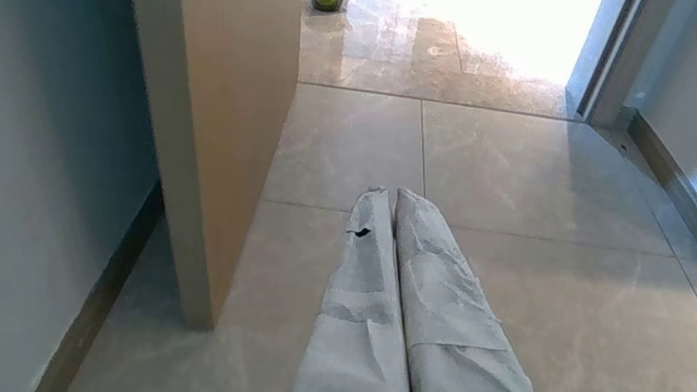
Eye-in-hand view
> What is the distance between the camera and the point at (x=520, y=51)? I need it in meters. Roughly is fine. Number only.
2.15
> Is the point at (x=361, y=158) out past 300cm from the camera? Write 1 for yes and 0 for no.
0
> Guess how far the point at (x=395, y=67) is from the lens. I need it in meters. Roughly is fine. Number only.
1.92
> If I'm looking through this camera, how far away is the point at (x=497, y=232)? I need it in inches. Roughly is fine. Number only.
50
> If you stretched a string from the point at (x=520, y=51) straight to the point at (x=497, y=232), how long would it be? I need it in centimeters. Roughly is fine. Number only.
114
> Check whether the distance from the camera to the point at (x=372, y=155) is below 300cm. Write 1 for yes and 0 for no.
1
